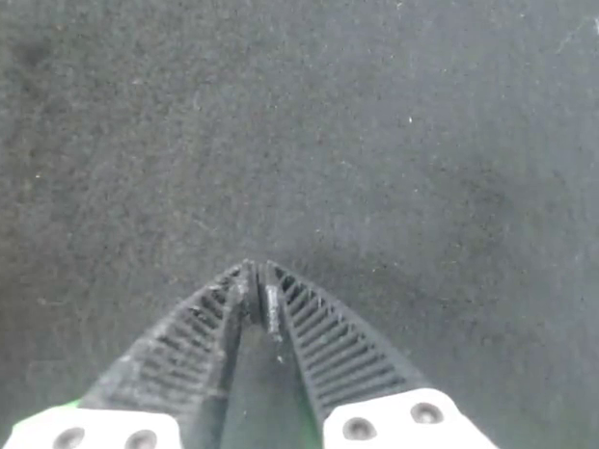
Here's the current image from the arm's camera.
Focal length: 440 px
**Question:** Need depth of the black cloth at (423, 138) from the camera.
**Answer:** Close to 6.7 inches.

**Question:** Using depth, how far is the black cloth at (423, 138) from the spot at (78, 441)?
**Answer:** About 5.8 inches, straight-line.

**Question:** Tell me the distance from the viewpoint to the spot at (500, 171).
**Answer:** Around 6.9 inches.

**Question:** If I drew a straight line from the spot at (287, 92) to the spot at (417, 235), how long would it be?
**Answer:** About 2.8 inches.

